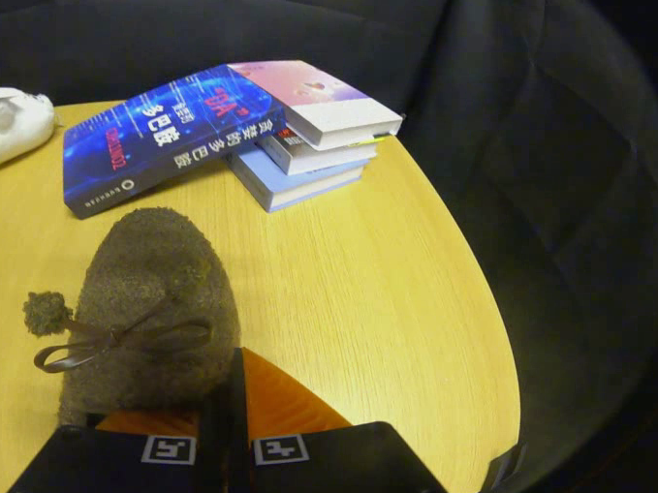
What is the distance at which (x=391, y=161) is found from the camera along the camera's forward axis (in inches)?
19.29

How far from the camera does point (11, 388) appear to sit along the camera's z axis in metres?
0.142

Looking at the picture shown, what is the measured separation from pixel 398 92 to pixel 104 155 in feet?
2.477

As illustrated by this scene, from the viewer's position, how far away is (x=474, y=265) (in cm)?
39.6

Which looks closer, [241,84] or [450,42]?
[241,84]

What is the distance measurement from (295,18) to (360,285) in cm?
59.0

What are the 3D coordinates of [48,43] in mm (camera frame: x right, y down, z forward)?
(-472, -444, 289)

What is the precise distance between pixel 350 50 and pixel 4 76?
2.513ft

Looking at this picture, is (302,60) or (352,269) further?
(302,60)

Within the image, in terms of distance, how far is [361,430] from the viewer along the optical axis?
77mm

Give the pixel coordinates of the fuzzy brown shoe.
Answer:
[151, 302]

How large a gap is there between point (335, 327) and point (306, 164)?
8.10 inches

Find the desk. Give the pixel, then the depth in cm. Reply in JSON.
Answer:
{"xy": [374, 302], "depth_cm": 31.9}

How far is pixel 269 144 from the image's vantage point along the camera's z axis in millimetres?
354

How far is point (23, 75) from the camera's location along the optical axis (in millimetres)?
309

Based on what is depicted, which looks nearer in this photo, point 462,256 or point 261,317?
point 261,317

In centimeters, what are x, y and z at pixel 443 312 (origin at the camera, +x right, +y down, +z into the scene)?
(13.2, 8.3, 33.6)

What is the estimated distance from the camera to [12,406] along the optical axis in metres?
0.132

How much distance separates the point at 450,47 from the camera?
61.1 cm
